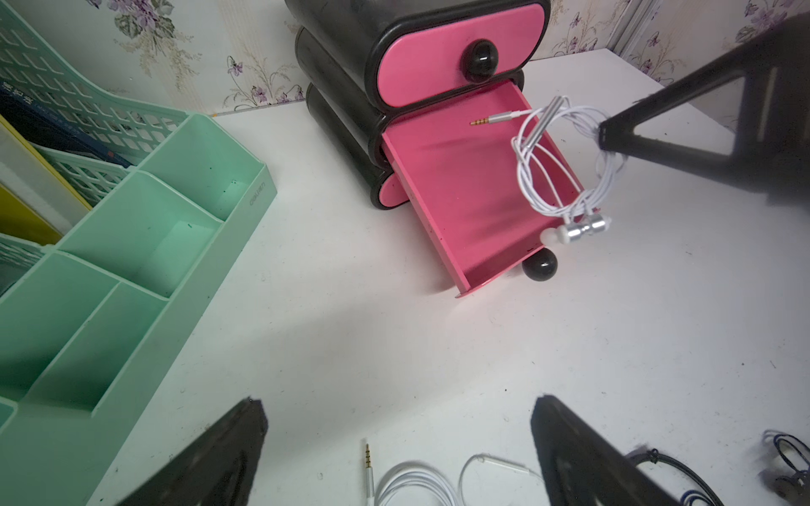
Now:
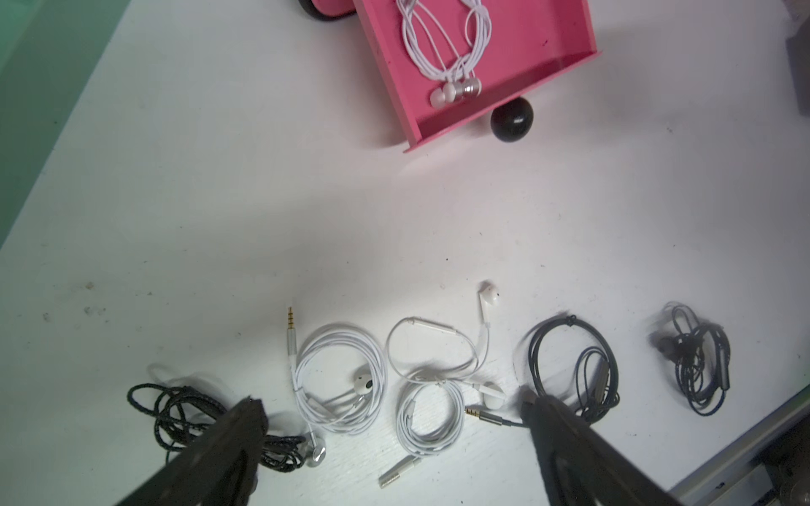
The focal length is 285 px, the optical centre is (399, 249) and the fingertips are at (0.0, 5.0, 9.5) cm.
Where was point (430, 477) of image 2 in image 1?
out of view
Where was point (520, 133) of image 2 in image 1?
[549, 273]
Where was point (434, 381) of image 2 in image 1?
out of view
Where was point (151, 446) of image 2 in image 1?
out of view
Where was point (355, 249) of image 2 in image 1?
[421, 384]
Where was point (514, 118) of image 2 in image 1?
[541, 263]
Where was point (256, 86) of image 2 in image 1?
[339, 257]
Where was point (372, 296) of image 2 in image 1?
[440, 431]
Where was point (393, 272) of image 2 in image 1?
[457, 405]
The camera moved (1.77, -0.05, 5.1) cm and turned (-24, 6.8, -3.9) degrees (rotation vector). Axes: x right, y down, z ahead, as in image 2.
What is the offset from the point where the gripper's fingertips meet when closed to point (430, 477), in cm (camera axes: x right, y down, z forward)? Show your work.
In image 1: out of view, so can't triangulate
Depth by eye ≈ 20.7 cm
Right of the camera ≈ 2.3 cm
Down from the camera ≈ 15.6 cm
Offset = (right, down, depth) - fingertips = (2.3, 15.6, 20.7) - (0.0, 5.0, 9.5) = (2.3, 10.6, 11.2) cm
Would closing now pinch that exact spot? no
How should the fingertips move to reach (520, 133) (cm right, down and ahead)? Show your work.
In image 1: (549, 273)
Lens distortion: small, but non-square pixels can throw off triangulation
Depth by eye ≈ 21.4 cm
Right of the camera ≈ 9.1 cm
Down from the camera ≈ -8.2 cm
Offset = (right, down, depth) - fingertips = (9.1, -8.2, 21.4) - (0.0, 5.0, 9.5) = (9.1, -13.2, 11.9) cm
Would closing now pinch that exact spot? no
